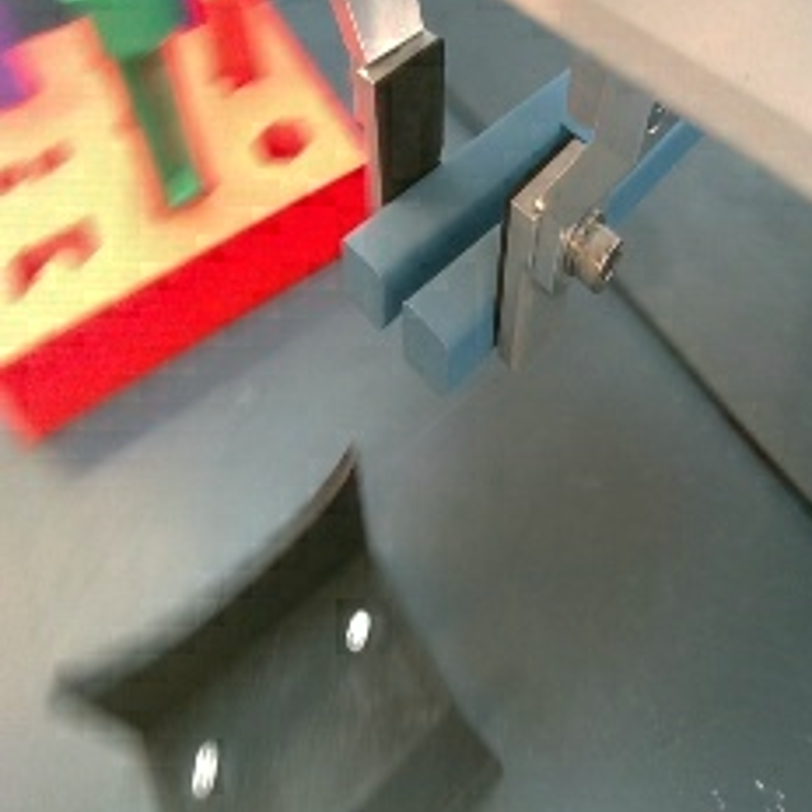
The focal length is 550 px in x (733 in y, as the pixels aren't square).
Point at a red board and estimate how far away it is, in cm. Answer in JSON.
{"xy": [99, 281], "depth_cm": 29.8}
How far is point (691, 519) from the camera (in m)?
0.297
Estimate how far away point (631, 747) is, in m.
0.247
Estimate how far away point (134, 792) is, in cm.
23.5
